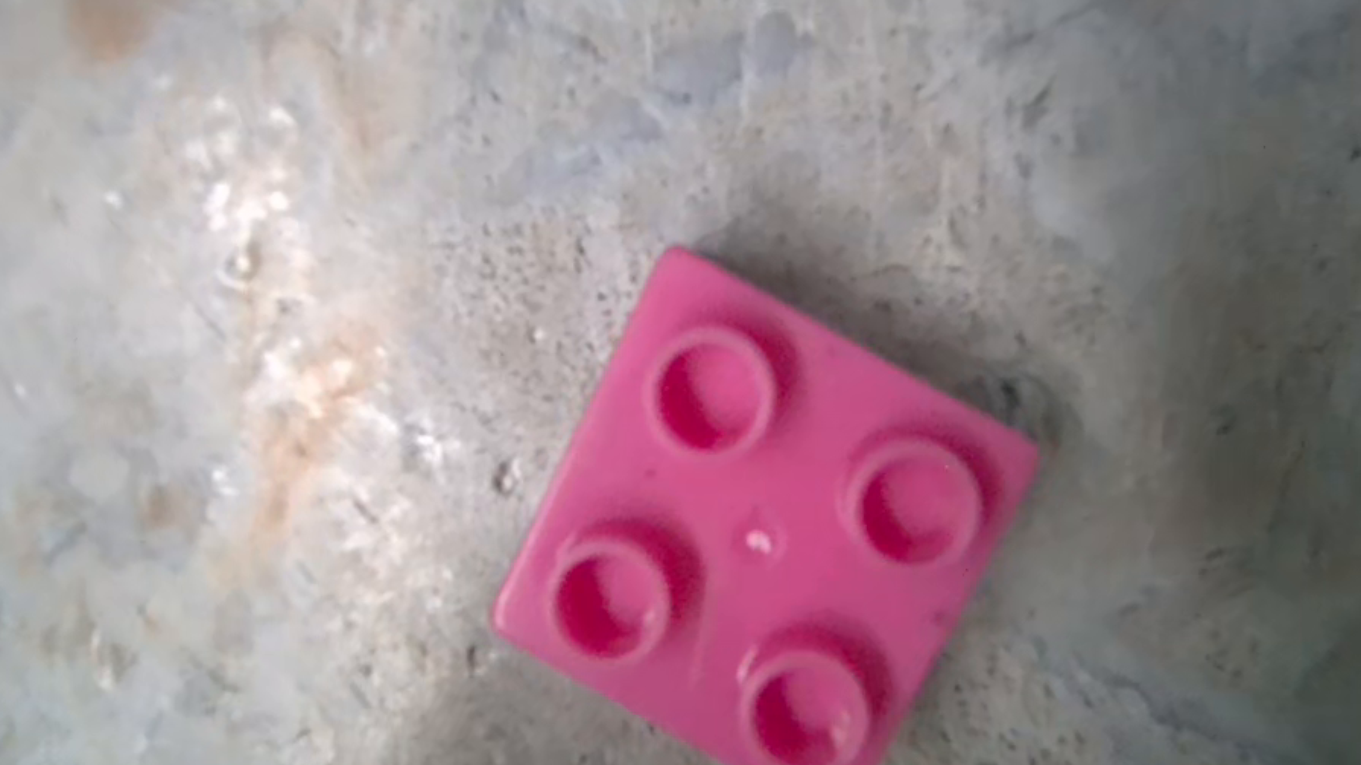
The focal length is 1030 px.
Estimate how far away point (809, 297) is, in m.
0.094
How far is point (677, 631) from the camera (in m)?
0.085
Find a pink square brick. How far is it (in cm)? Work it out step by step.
Pixel: (777, 510)
Edge pixels: (654, 723), (860, 347)
Span in the image = sqrt((860 - 654)**2 + (723 - 347)**2) = 429 px
Real span ~ 3.3 cm
Depth = focal length * real span / span in the image = 1030 * 3.3 / 429 = 7.9 cm
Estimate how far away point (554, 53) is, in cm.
9.3
